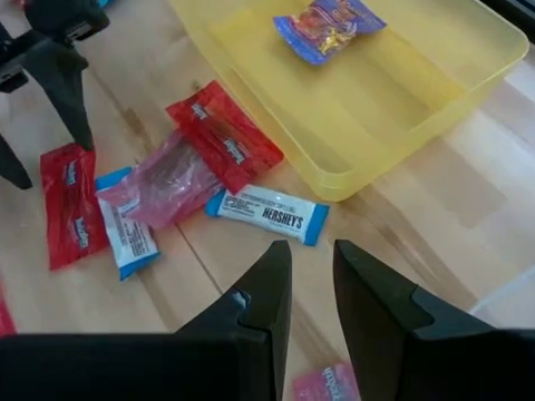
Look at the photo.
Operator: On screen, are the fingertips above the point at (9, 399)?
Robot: yes
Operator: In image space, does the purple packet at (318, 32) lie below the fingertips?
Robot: no
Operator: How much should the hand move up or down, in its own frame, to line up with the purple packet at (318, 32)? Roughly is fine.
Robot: 8 centimeters up
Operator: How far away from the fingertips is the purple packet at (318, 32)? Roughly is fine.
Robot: about 29 centimeters
